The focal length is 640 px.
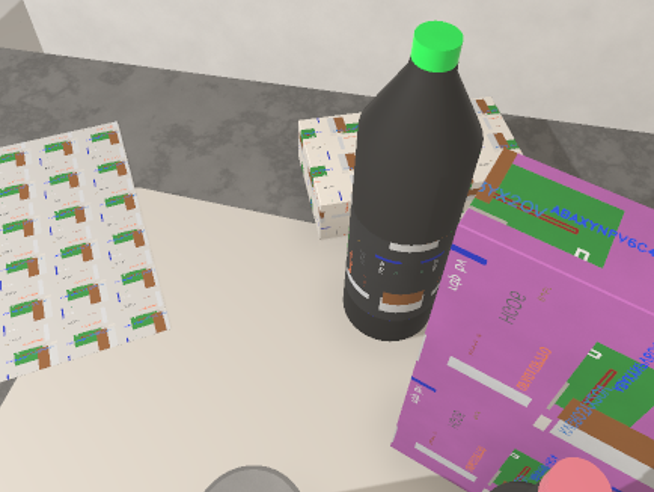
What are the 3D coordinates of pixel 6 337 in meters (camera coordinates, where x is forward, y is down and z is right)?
(0.597, 0.083, -0.294)

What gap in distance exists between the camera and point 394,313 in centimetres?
56.0

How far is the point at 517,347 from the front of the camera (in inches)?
13.43

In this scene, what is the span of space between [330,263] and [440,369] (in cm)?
26.6

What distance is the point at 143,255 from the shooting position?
0.653 metres

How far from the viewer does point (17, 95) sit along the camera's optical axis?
78.7 cm

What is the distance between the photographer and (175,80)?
0.811 meters

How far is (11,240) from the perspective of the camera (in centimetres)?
65.9

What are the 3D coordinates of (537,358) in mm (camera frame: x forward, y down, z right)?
(339, 59, 112)

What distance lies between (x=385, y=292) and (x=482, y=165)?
20.9cm

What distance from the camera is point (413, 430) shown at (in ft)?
1.627

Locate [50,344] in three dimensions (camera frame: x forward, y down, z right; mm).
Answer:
(593, 90, -253)

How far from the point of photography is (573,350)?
31.7 centimetres

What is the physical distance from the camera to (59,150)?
735 mm
